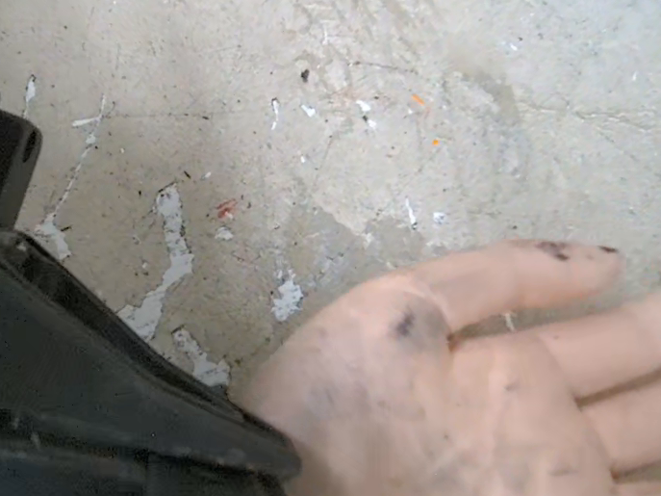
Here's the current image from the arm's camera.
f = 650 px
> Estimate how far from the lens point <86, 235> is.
207 mm
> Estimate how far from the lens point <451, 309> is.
163 mm
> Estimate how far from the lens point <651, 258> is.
245 mm
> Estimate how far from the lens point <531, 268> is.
173 mm
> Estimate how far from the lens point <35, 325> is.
96 mm
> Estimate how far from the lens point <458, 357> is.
164 mm
